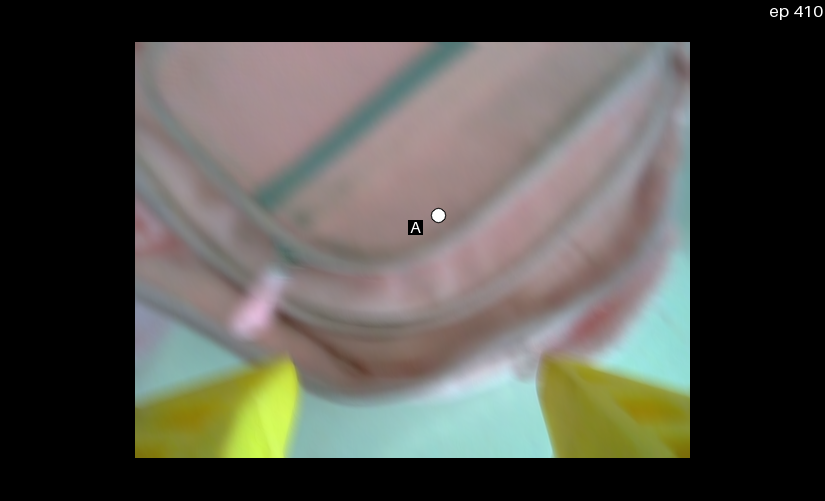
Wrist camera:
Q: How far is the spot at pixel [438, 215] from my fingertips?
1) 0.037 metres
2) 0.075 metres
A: 2
